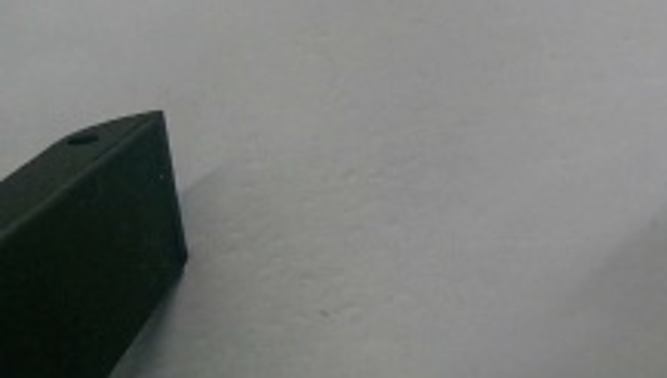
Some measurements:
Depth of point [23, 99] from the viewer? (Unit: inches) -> That's 4.6 in.
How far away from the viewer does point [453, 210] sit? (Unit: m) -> The depth is 0.099 m.
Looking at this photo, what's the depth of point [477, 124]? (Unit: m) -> Point [477, 124] sits about 0.104 m away.
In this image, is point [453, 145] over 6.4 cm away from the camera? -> yes
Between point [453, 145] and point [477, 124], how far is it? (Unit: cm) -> It's about 0.6 cm.
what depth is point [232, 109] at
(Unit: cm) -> The depth is 11.0 cm.
